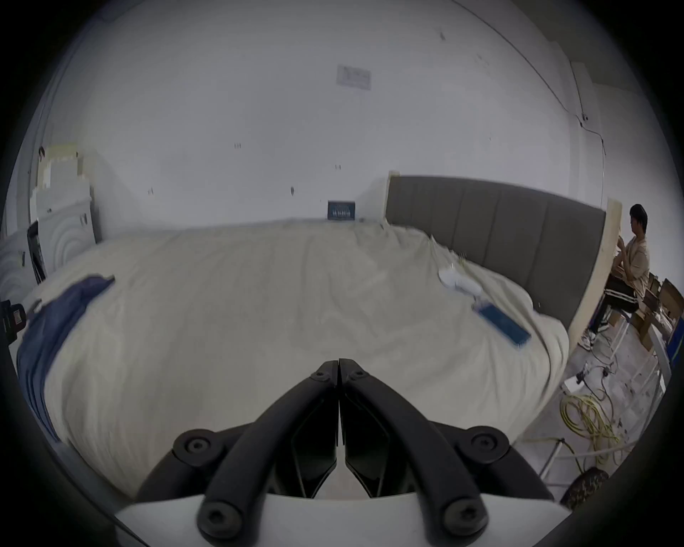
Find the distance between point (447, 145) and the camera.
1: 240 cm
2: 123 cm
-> 2
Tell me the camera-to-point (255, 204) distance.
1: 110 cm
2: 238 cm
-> 1
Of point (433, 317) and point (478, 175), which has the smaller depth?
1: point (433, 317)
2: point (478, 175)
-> 1
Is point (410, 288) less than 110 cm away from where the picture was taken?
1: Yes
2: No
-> 1
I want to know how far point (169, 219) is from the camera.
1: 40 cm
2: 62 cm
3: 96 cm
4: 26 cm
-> 3
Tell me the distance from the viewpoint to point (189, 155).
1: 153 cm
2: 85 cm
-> 2
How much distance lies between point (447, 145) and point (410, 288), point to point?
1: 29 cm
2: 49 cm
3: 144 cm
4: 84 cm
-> 3
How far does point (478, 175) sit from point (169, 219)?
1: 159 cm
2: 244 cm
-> 2
